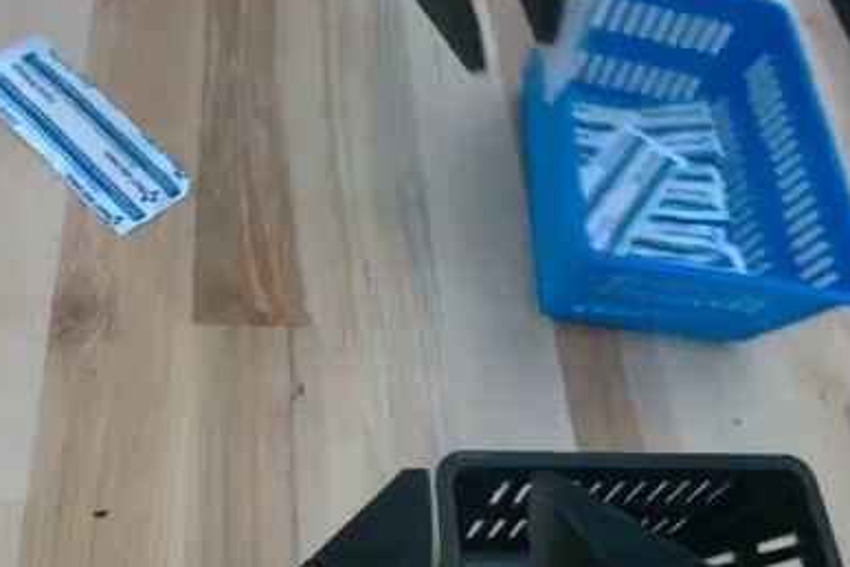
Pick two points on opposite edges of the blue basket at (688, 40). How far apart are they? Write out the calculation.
Real span ~ 12.2 cm
Edge pixels: (532, 201), (824, 123)
Apparent span = sqrt((824 - 532)**2 + (201 - 123)**2) = 302 px
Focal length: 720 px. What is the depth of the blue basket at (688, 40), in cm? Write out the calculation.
Distance = focal length * real span / apparent span = 720 * 12.2 / 302 = 29.1 cm
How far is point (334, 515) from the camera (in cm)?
22.2
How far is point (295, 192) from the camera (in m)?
0.271
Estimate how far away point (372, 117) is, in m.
0.297
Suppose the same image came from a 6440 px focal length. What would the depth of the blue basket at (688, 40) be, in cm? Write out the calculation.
Distance = focal length * real span / apparent span = 6440 * 12.2 / 302 = 260.2 cm
